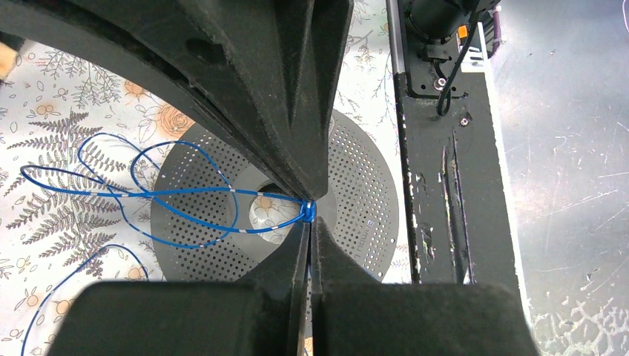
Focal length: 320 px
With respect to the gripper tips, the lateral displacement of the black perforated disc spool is 3.7 cm right.
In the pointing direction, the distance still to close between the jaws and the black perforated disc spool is 7.6 cm.
